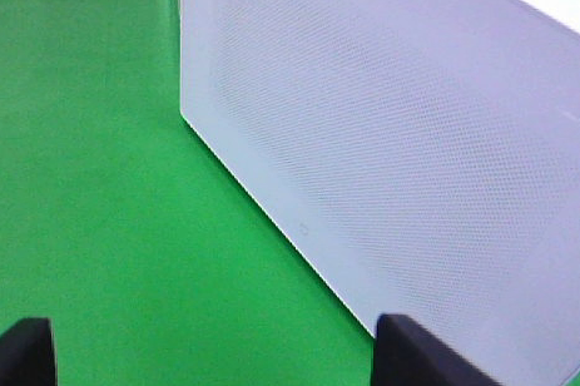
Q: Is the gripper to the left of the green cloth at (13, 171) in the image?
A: nope
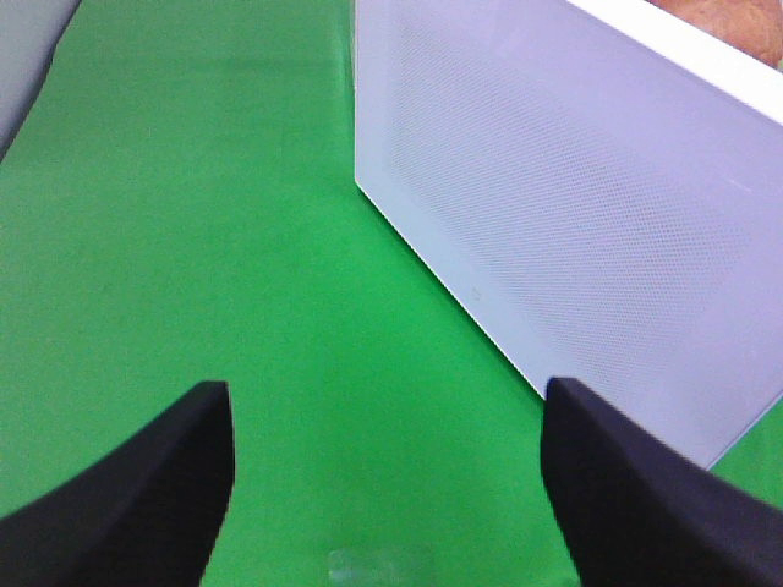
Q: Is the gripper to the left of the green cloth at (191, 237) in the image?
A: nope
